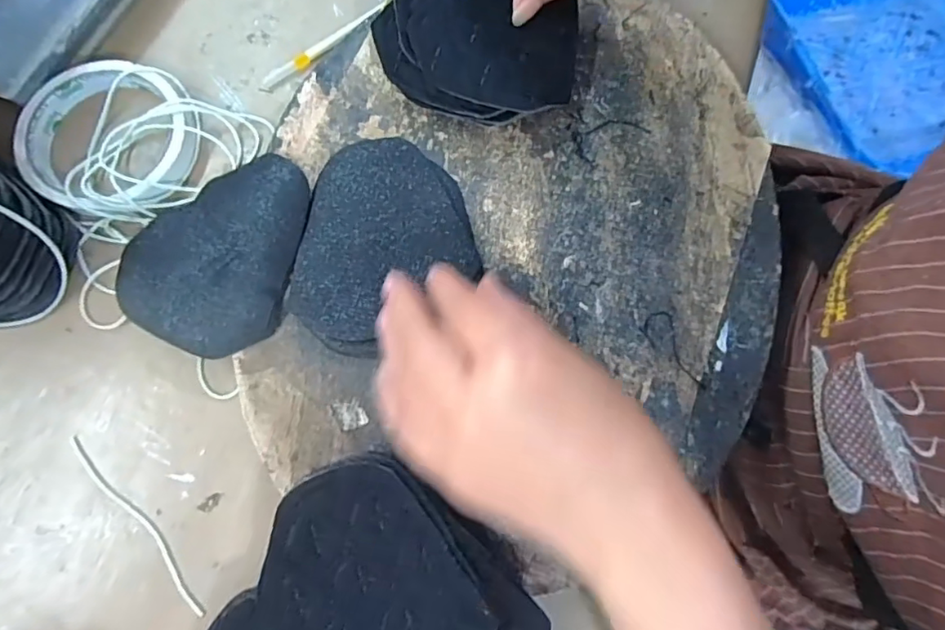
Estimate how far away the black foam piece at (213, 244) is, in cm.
29.0
